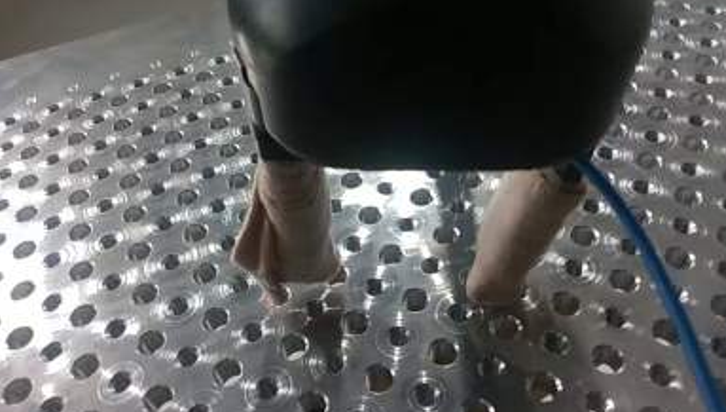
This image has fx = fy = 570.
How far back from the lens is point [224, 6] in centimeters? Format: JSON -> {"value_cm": 32.7}
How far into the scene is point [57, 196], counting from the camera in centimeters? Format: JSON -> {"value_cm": 23.1}
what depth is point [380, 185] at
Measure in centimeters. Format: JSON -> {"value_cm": 21.5}
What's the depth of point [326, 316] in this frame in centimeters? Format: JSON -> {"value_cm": 17.7}
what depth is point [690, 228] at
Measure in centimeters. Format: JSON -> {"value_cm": 18.4}
